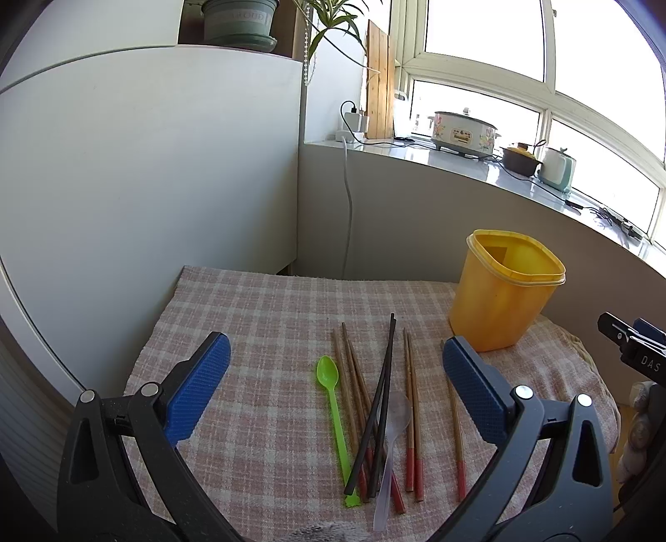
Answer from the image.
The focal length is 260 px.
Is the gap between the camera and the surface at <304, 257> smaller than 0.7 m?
yes
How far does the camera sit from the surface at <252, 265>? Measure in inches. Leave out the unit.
20.5
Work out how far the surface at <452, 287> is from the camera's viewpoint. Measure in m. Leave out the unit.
0.406
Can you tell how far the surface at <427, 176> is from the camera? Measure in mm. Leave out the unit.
375
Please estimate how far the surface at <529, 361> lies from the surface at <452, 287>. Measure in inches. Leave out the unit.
7.3
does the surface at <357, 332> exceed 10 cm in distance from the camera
yes
